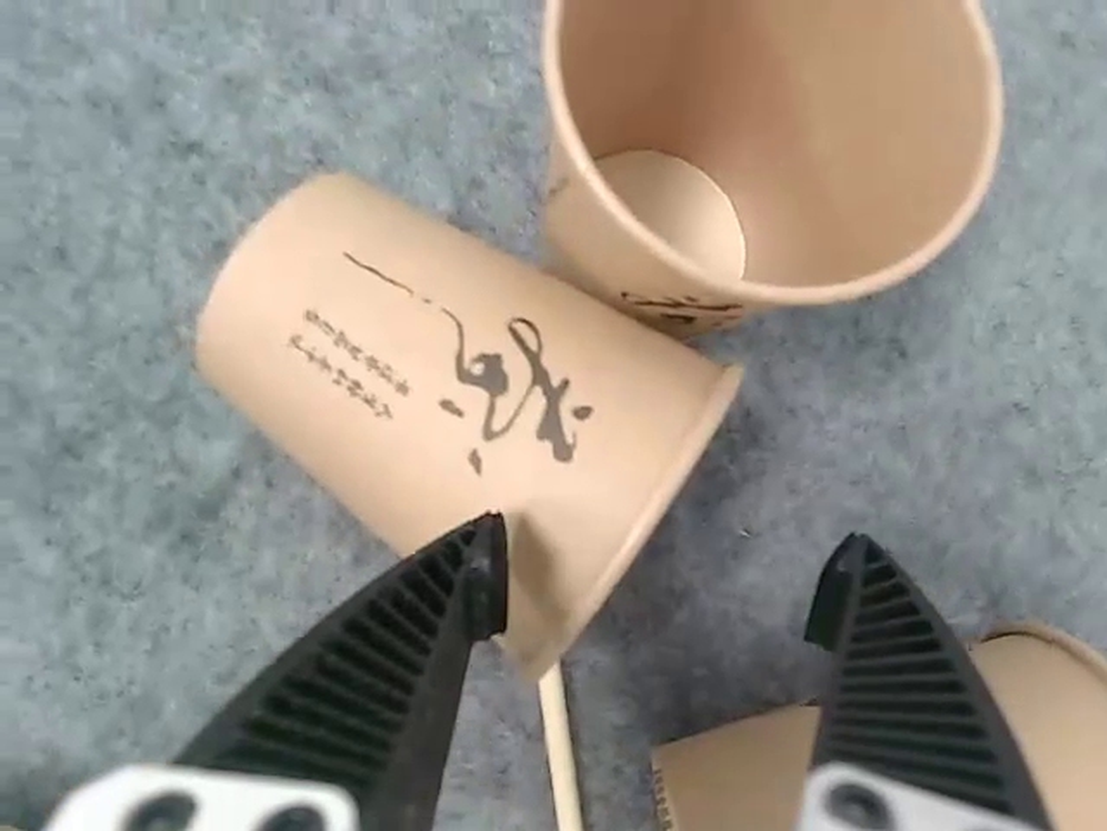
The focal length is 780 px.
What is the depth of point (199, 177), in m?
0.182
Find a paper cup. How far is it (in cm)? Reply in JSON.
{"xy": [447, 385], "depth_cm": 14.5}
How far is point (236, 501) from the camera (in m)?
0.176
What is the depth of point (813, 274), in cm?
16.9
